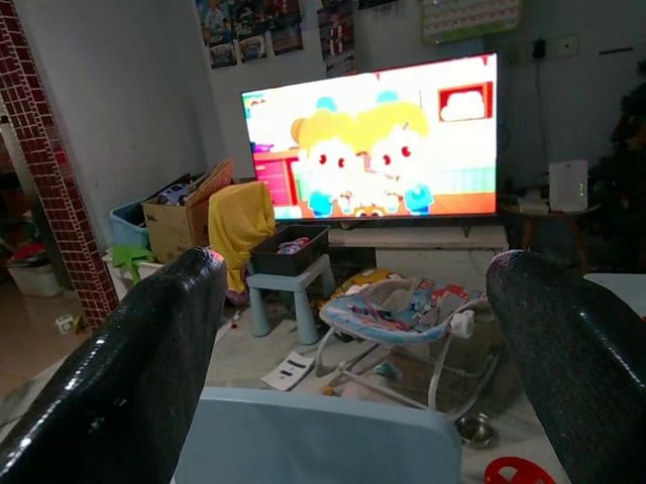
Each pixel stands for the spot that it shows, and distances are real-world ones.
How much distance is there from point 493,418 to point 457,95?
1.142 meters

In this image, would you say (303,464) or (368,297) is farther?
(368,297)

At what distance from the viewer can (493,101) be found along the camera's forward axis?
1517 millimetres

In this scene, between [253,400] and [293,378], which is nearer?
[253,400]

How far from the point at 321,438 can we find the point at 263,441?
0.225 ft

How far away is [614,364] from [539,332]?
0.017 meters

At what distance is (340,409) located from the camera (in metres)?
0.419

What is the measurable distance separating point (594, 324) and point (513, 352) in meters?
0.029

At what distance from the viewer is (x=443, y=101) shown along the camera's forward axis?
5.174 feet

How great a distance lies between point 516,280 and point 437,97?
1645mm

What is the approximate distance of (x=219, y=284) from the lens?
0.324 feet

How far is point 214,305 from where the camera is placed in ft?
0.307

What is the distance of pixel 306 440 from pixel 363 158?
1.457 m

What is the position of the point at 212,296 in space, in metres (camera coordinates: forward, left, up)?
(0.092, 0.025, -0.014)

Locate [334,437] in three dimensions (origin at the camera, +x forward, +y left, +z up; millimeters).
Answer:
(422, -14, -209)

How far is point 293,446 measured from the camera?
43.8 cm

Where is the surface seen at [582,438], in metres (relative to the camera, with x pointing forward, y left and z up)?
(0.070, -0.046, -0.035)

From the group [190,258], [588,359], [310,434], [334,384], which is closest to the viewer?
[588,359]

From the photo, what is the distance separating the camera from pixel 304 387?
1.327m

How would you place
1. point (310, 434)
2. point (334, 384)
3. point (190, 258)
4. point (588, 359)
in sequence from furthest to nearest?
point (334, 384) > point (310, 434) > point (190, 258) > point (588, 359)

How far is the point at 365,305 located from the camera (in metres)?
1.267

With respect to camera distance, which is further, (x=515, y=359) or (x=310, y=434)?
(x=310, y=434)

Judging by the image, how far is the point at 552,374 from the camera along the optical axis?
0.075m
